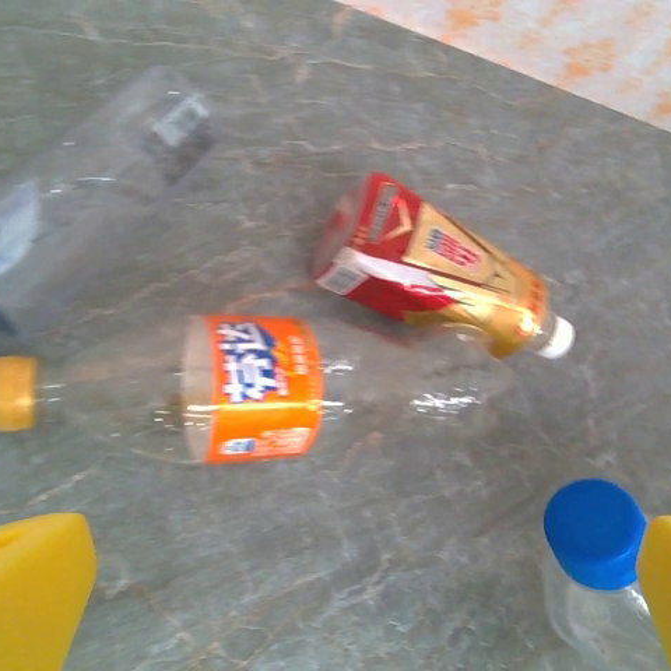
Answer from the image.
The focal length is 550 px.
Prompt: For this image, determine the depth of the orange label at pixel x=267, y=362. Tell me briefly.
Response: The depth is 24.1 centimeters.

Prompt: How far to the left or right of where the gripper is pointing is the white cap at pixel x=562, y=338? Tell me briefly.
Response: Something like 13.5 centimeters to the right.

Prompt: Is the gripper's aim off the orange label at pixel x=267, y=362 by no more than 3 centimeters?
Response: No.

